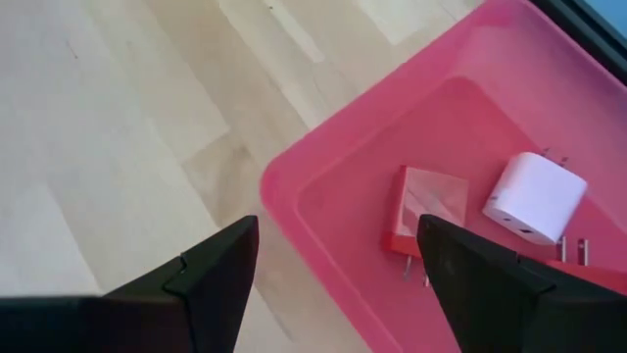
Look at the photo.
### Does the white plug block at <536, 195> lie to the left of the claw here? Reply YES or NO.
NO

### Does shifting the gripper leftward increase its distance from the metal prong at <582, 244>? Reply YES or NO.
YES

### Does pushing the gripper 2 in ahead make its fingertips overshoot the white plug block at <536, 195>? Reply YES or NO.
NO

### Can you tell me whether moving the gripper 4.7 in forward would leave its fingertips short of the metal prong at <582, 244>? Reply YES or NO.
NO

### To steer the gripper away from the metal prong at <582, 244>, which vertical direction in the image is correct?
Up

